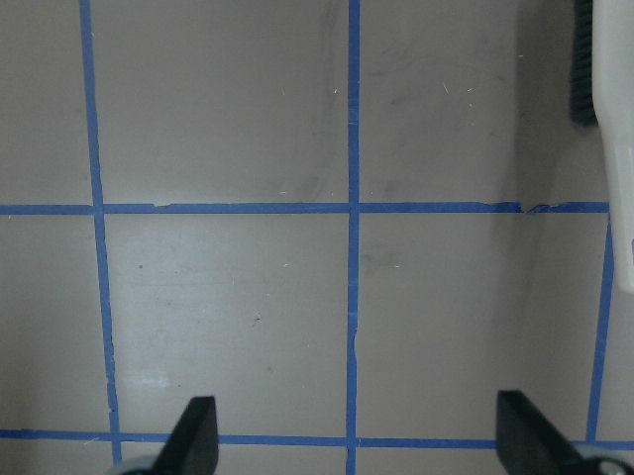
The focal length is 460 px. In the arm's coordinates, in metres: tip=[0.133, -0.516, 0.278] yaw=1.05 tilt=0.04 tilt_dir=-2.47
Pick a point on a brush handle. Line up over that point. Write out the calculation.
Brush handle: pixel (612, 15)
Where the gripper would land: (345, 273)
Gap right in the picture ≈ 0.204 m
Gap up in the picture ≈ 0.205 m
Picture right, in the arm's axes = (cos(yaw), sin(yaw)) = (cos(1.05), sin(1.05)) = (0.498, 0.867)
Picture up, in the arm's axes = (-sin(yaw), cos(yaw)) = (-0.867, 0.498)
Move = gap right · picture right + gap up · picture up = 0.204 · (0.498, 0.867) + 0.205 · (-0.867, 0.498) = (-0.076, 0.279) m
Goal = tip + move = (0.133, -0.516) + (-0.076, 0.279) = (0.057, -0.237) m
Distance to move = √((-0.076)² + 0.279²) = 0.289 m
Already lined up (within 0.02 m)? 0.289 ≥ 0.02, so no
